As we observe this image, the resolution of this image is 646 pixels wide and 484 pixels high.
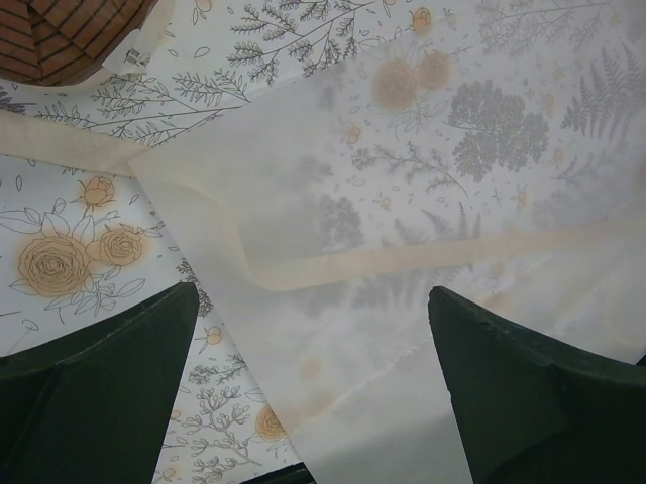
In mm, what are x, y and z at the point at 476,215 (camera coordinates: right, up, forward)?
(157, 30, 384)

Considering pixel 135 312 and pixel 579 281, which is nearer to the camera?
pixel 135 312

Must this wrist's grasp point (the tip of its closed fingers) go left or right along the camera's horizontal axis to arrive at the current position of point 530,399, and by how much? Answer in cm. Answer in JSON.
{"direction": "right", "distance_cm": 4.5}

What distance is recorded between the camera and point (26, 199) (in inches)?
9.52

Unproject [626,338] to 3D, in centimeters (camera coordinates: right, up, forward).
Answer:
(43.3, -12.9, 54.3)

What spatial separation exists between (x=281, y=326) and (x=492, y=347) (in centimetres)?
24.9

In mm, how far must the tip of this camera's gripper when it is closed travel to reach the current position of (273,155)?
170

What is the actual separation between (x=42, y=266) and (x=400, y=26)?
31.0cm

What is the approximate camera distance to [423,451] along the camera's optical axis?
437 mm

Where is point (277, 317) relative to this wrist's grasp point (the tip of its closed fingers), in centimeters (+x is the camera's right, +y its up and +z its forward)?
(-3.0, -4.1, 17.8)

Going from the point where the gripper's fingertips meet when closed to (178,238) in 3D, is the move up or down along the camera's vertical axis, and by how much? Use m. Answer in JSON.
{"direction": "up", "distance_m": 0.023}

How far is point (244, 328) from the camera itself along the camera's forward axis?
1.046ft

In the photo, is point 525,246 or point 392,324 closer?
point 392,324

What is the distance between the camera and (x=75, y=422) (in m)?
0.07

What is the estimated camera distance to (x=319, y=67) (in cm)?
29.1

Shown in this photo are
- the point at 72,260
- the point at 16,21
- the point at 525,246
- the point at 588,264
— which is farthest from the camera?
the point at 588,264

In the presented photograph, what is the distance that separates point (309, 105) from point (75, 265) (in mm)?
198

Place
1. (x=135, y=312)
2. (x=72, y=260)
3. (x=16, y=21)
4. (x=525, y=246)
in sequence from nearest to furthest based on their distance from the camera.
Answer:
(x=135, y=312)
(x=16, y=21)
(x=72, y=260)
(x=525, y=246)

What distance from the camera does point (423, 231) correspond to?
36.4cm

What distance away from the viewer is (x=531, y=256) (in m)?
0.43

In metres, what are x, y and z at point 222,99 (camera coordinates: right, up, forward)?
(-0.064, 0.101, 0.271)

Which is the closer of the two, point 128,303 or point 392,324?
point 128,303

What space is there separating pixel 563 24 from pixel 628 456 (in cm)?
43.5

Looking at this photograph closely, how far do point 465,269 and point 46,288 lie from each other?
1.167 feet

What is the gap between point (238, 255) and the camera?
302 millimetres

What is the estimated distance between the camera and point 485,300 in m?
0.42

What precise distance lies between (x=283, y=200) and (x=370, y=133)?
0.09 m
